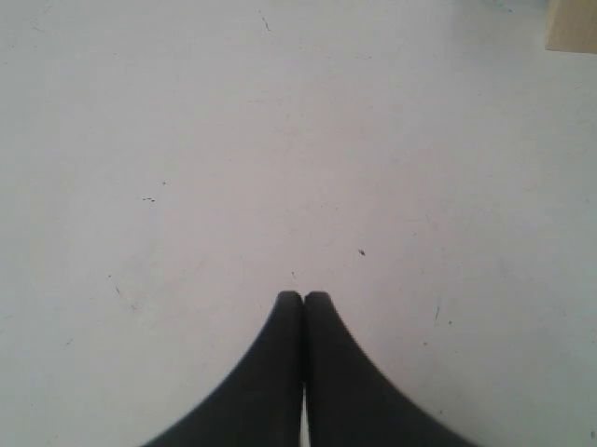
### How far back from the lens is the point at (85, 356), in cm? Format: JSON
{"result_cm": 25.0}

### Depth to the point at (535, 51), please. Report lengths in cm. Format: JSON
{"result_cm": 37.7}

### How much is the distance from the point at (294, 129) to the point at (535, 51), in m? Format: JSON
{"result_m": 0.208}

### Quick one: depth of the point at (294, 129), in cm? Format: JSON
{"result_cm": 35.7}

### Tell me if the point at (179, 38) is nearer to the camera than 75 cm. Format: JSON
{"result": true}

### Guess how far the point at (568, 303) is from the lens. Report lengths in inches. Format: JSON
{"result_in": 9.3}

